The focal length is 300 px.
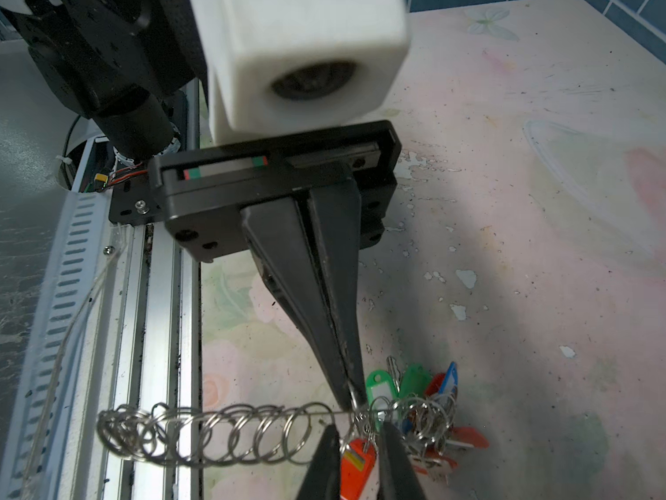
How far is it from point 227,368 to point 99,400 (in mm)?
97

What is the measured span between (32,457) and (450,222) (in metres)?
0.388

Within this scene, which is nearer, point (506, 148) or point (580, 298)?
point (580, 298)

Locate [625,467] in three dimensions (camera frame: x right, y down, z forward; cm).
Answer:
(21.6, 15.0, 19.5)

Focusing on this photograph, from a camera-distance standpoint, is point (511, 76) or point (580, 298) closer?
point (580, 298)

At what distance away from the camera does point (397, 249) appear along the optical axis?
29.6 centimetres

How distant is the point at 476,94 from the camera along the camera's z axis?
0.420 m

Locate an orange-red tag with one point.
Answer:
(355, 476)

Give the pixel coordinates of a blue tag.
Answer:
(450, 375)

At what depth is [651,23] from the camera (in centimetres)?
48.4

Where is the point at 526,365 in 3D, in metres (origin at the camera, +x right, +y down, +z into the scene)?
(0.163, 0.091, 0.235)

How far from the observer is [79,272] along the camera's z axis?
29.9cm

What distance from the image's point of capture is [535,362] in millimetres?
235

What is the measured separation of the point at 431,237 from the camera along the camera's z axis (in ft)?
0.990

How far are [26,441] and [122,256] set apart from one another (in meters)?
0.148

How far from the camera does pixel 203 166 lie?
0.110 meters

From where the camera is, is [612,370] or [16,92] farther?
[16,92]

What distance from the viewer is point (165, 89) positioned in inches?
6.82

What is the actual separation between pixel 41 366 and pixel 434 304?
0.332 meters
